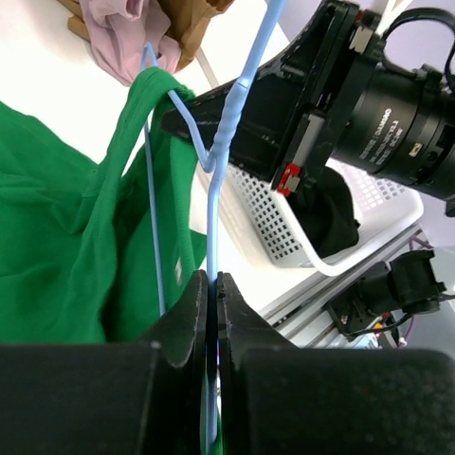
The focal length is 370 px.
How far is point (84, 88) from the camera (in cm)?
49.1
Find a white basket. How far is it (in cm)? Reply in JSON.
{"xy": [386, 208], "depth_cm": 68.8}
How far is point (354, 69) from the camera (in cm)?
17.2
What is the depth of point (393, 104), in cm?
19.0
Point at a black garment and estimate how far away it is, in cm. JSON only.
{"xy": [323, 208], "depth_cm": 51.3}
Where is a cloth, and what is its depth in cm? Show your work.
Pixel: (120, 26)
Opposite edges: (91, 46), (169, 25)
Size in the image = sqrt((169 - 91)^2 + (46 - 25)^2) = 81 px
Actual size ≈ 11.9 cm
Depth = focal length * actual size / size in the image = 370 * 11.9 / 81 = 54.4 cm
